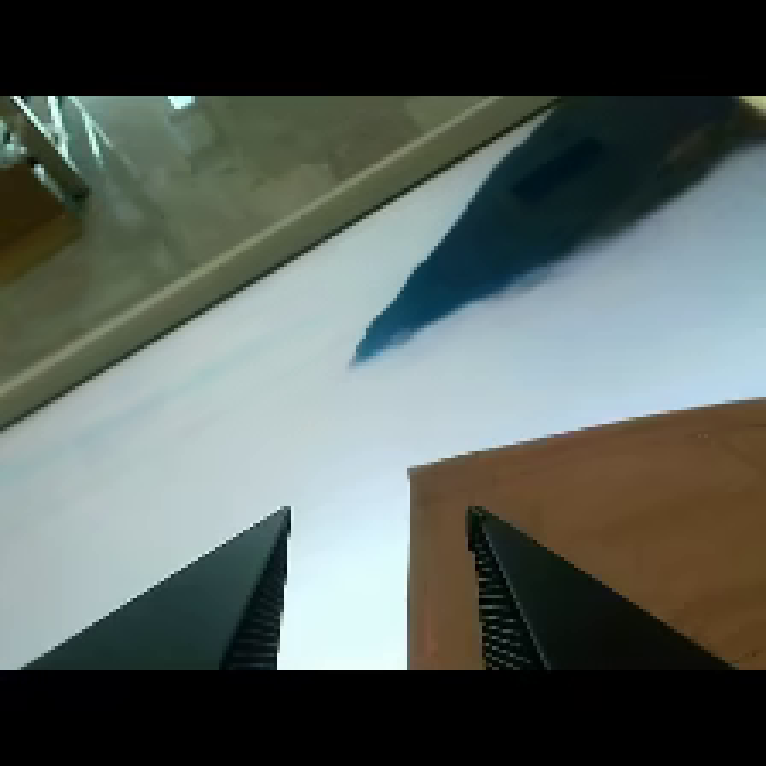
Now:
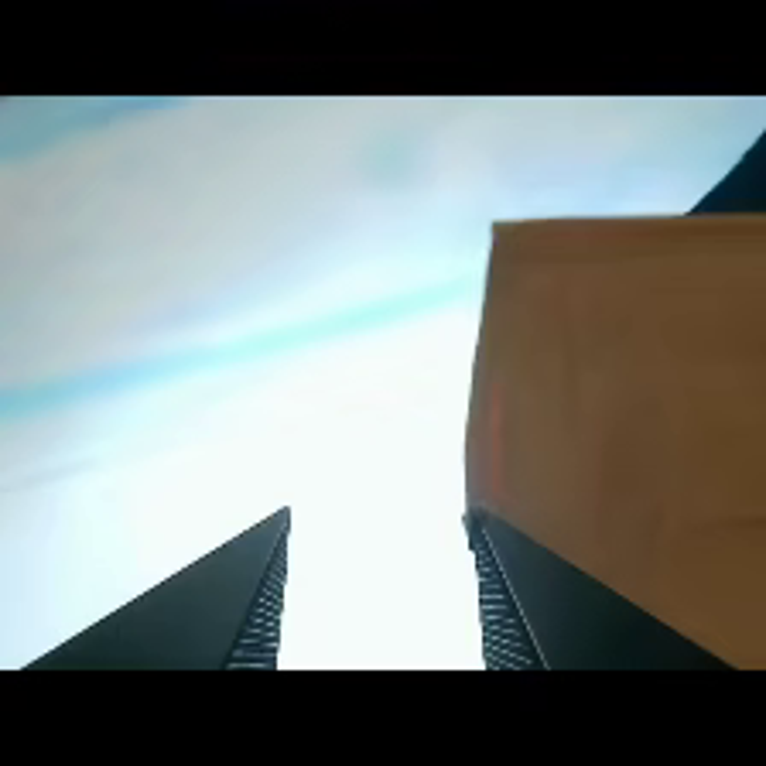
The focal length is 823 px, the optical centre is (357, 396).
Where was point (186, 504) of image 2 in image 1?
out of view
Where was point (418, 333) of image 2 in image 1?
[357, 586]
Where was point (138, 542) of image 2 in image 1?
out of view
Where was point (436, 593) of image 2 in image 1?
out of view
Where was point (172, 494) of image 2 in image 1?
out of view
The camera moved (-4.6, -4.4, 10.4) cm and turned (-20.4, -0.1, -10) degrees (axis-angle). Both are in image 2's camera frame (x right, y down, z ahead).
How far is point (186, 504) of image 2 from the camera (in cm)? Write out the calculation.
Match in image 1: out of view, so can't triangulate
Depth: about 58.6 cm
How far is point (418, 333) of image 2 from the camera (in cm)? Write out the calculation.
Match in image 1: (357, 586)
Lens distortion: small
Corrected for the turn = (357, 586) rotated by (20.4, 0.1, 10) degrees = (351, 288)
Disparity in x = 351 - 418 = -67 px
Pixels from centre = 351 - 357 = -6 px
Depth = (focal length * move right - pixels from centre * move ahead) / disparity = (823 * (-4.6) - (-6) * 10.4) / (-67) = (-3785.8 - (-62.4)) / (-67) = -3723.4 / (-67) = 55.6 cm
